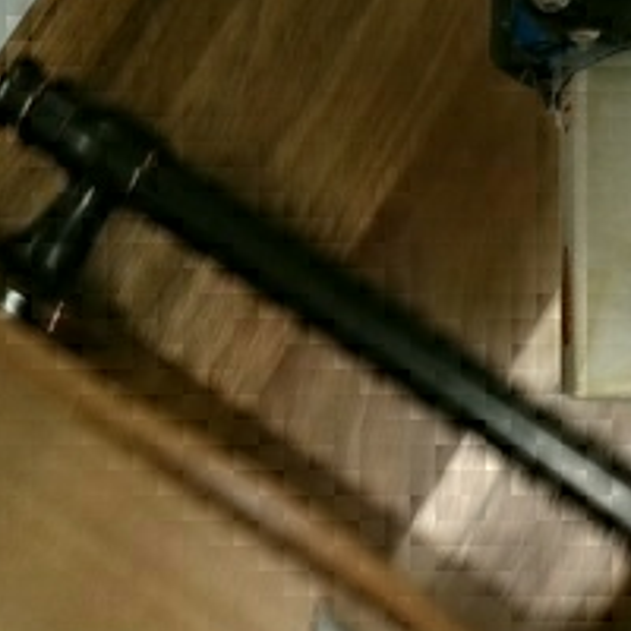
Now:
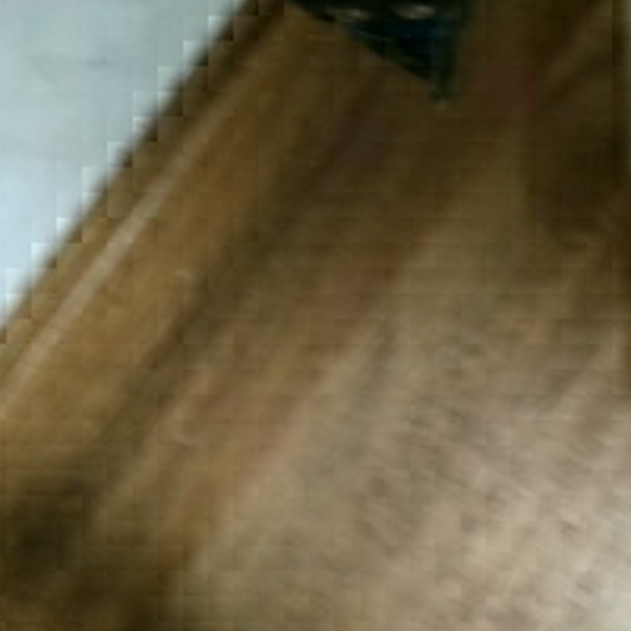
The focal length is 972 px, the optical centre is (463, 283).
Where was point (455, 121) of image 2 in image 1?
out of view
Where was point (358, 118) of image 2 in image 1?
out of view
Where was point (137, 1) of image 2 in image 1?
out of view
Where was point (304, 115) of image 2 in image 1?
out of view
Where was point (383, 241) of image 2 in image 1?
out of view
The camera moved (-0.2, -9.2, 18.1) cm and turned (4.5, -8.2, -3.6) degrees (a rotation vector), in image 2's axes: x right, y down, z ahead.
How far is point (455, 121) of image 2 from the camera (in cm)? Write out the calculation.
Match in image 1: out of view, so can't triangulate
Estimated depth ≈ 20.4 cm
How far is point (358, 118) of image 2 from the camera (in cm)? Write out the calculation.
Match in image 1: out of view, so can't triangulate
Estimated depth ≈ 20.8 cm
